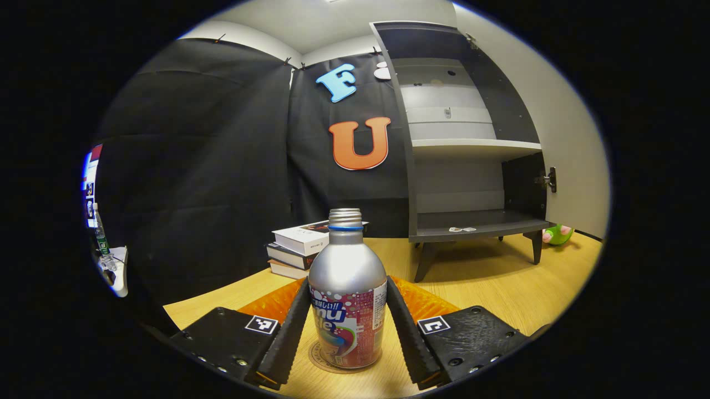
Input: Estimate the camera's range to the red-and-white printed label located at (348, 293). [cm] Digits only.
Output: 9.1
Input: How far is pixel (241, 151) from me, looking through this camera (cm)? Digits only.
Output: 67.2
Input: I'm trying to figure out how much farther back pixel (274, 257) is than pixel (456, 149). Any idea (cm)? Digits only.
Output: 12.9
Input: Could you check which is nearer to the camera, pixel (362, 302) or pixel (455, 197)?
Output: pixel (362, 302)
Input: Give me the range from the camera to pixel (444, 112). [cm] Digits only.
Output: 49.8
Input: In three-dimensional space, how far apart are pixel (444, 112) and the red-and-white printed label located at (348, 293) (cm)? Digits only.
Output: 67.2
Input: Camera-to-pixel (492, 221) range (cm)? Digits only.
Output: 33.5
